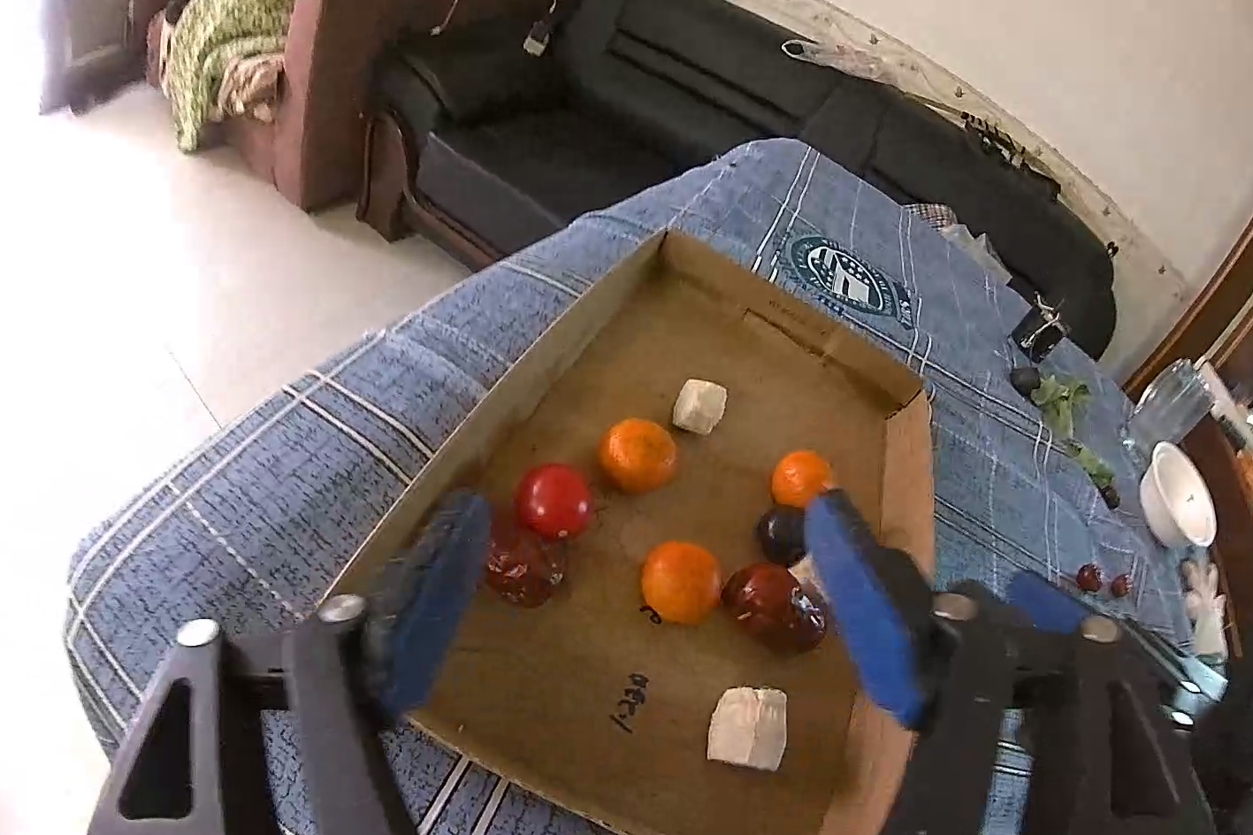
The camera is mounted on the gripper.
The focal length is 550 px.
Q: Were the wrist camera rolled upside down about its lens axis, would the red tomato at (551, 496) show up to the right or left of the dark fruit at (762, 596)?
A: right
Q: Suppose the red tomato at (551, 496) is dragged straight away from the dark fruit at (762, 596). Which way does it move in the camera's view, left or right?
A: left
